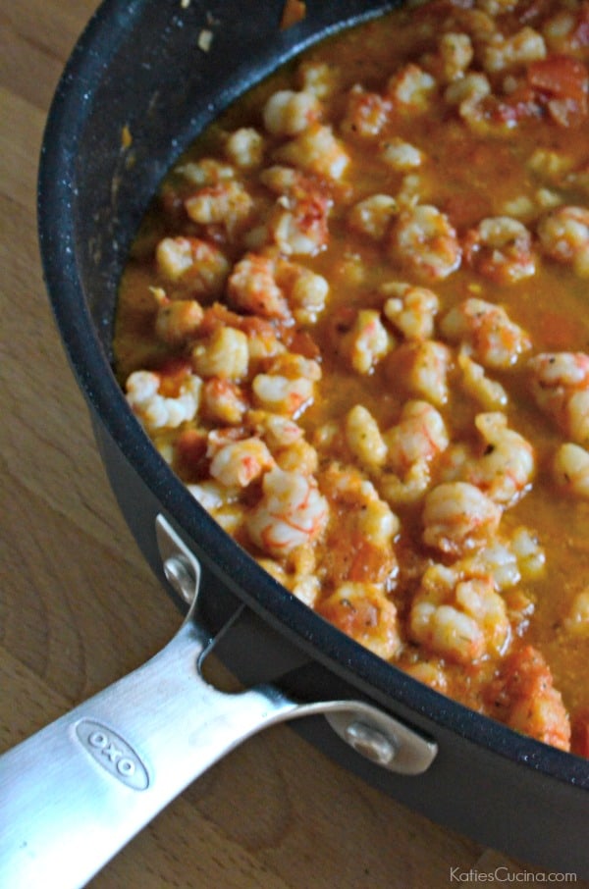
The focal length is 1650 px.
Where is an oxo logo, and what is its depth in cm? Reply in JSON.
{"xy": [113, 754], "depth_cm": 35.1}
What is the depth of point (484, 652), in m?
0.42
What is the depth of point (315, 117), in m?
0.51
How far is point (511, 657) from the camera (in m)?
0.42
